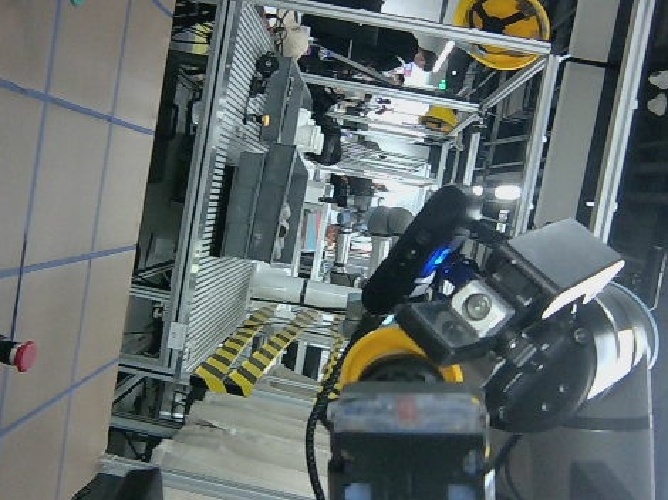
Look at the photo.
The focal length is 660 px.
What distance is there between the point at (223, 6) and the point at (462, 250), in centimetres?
I get 175.7 centimetres.
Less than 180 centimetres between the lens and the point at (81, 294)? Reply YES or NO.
YES
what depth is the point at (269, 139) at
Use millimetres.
Looks like 2448 millimetres.
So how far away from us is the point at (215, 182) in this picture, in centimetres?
Somewhere near 207.3 centimetres.
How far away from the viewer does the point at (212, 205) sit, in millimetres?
About 2081 millimetres.
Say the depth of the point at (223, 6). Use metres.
Depth: 1.940 metres.
